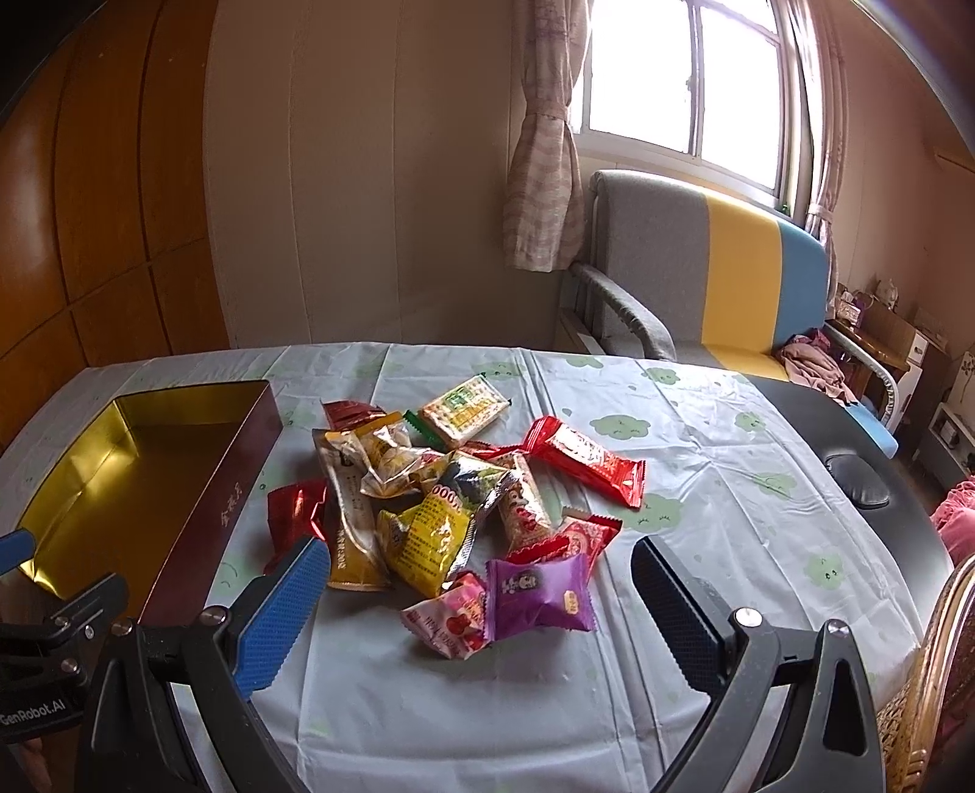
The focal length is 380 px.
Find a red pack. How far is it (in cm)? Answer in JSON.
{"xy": [553, 441], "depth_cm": 32.2}
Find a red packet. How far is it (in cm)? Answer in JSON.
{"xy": [292, 505], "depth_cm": 24.9}
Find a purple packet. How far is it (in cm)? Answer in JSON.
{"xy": [540, 593], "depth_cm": 19.1}
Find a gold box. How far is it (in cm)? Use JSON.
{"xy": [160, 444], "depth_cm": 32.0}
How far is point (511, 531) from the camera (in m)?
0.247
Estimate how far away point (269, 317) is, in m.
1.351
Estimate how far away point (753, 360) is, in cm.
103.8
